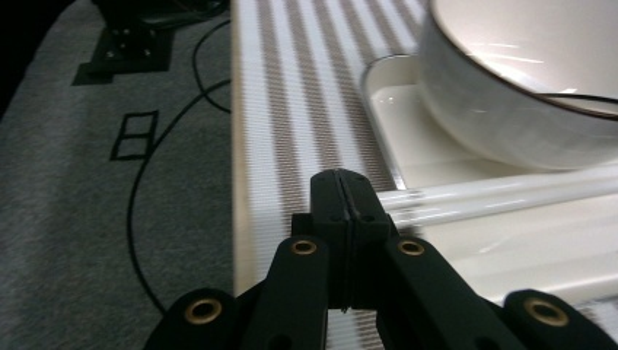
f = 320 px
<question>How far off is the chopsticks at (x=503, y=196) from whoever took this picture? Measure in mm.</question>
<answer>159</answer>
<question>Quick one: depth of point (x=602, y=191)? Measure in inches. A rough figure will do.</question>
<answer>7</answer>
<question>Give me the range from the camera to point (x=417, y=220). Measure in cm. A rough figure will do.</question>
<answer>14</answer>
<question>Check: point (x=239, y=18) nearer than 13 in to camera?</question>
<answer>Yes</answer>
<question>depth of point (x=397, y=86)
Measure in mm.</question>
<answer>204</answer>
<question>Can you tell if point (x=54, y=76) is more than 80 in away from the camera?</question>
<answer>No</answer>
